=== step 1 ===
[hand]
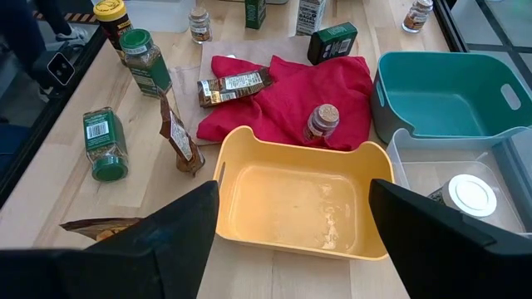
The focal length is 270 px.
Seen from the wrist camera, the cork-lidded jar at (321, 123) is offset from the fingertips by 6.7 cm to the right.
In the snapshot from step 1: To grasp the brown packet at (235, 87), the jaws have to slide left.
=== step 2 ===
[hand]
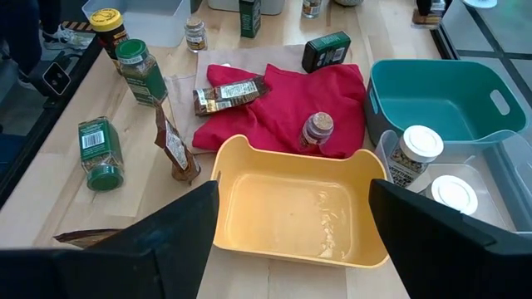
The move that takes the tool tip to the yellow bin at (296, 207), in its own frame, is 3.2 cm to the right, 15.4 cm down and 23.3 cm forward.
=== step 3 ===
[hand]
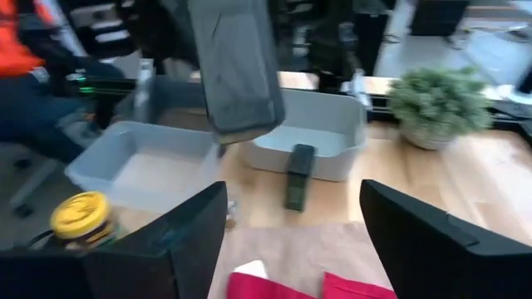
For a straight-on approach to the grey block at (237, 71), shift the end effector 2.2 cm to the left and 4.8 cm up.
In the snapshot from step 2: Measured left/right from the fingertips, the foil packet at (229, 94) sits 7.4 cm to the left.
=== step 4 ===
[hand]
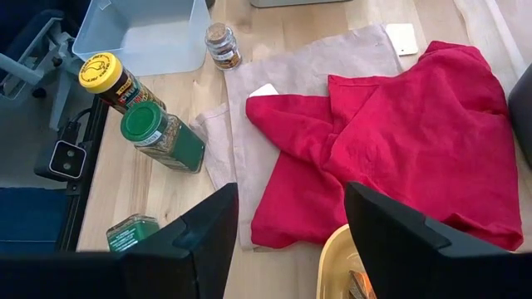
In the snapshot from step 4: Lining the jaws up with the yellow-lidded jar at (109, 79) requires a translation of 18.5 cm to the left and 2.5 cm up.
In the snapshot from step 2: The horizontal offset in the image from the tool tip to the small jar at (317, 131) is 6.2 cm to the right.
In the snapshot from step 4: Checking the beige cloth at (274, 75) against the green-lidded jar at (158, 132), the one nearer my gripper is the green-lidded jar.
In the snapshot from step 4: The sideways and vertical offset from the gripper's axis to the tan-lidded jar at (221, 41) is 7.0 cm to the left and 6.4 cm up.
